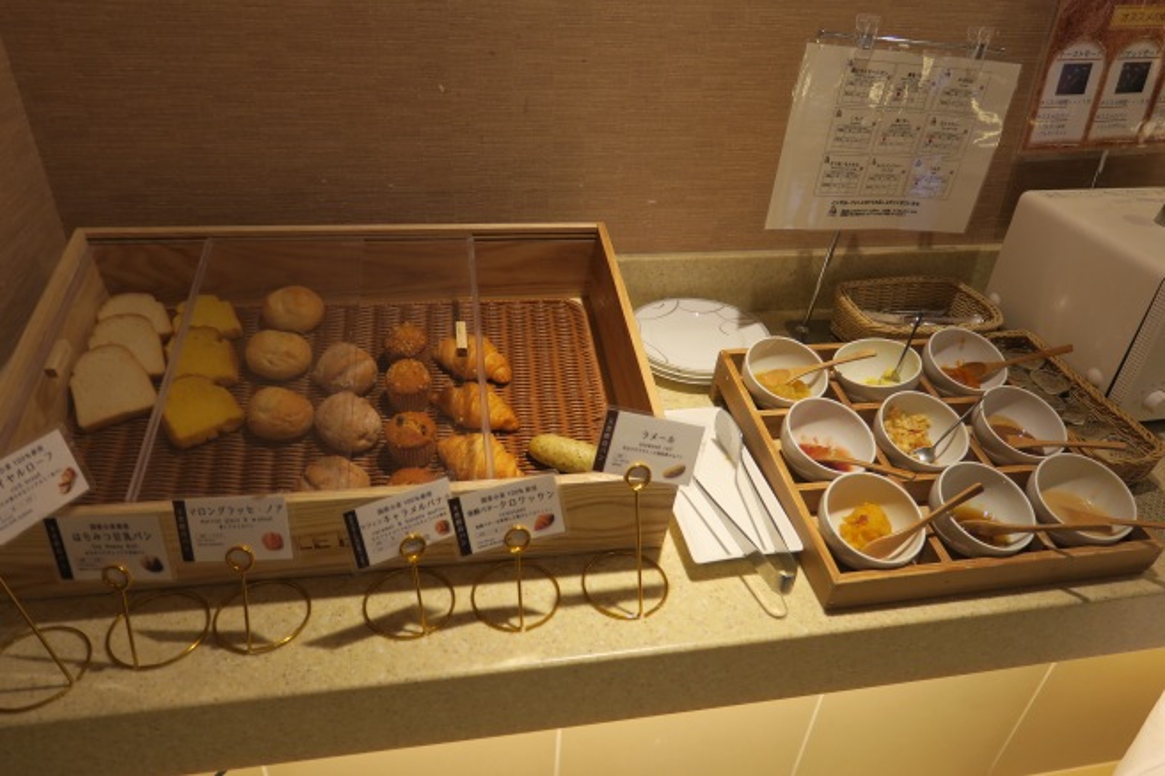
depth to the gold wire card holder located at <604, 562>	85.4 cm
the clear sign holder located at <867, 50> distance from viewpoint	96.8 cm
distance from camera to the wicker serving basket located at <908, 300>	116.0 cm
true distance the gold wire card holder located at <604, 562> to the small spoon in bowl located at <1055, 526>	36.8 cm
